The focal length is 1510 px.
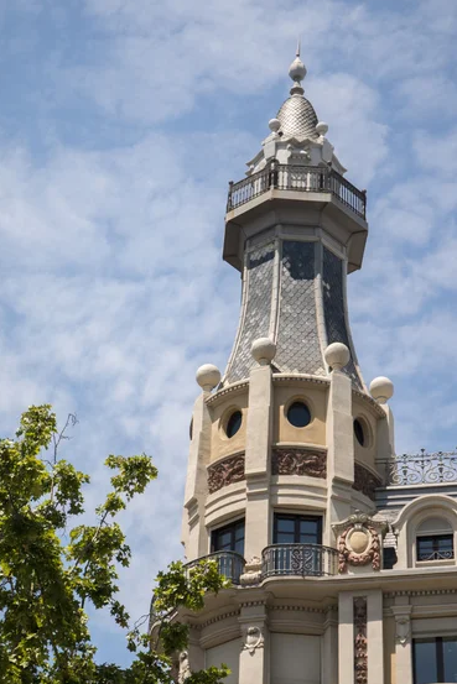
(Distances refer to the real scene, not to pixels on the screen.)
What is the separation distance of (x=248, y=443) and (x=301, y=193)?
906cm

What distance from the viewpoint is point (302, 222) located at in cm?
4723

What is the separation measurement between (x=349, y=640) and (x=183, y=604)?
10.2 m

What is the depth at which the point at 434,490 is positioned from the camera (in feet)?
138

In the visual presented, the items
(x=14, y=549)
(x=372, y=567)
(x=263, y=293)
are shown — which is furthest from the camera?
(x=263, y=293)

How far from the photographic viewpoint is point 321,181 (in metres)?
47.3

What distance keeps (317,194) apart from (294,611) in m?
13.8

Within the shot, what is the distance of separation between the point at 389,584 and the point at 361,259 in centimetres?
1409

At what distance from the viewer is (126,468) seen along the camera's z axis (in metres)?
30.3

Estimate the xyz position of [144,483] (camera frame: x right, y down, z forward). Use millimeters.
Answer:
(-1689, 2832, 30313)

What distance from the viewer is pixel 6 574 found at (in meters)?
27.1

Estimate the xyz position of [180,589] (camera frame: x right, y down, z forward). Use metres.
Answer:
(-0.93, 4.79, 29.22)

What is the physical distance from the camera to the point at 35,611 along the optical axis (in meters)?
27.0

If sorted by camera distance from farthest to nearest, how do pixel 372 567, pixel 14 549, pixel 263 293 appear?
pixel 263 293
pixel 372 567
pixel 14 549

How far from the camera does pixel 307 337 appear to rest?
148 feet

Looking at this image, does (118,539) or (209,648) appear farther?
(209,648)

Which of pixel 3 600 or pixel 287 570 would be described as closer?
pixel 3 600

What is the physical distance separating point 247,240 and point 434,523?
12.2 metres

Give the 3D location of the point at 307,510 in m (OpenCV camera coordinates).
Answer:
(2.16, 4.58, 41.13)

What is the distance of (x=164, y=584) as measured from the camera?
29.3 m

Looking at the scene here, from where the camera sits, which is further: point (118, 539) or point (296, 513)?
point (296, 513)

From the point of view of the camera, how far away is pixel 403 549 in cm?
3968

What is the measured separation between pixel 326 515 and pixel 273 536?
1.57 m
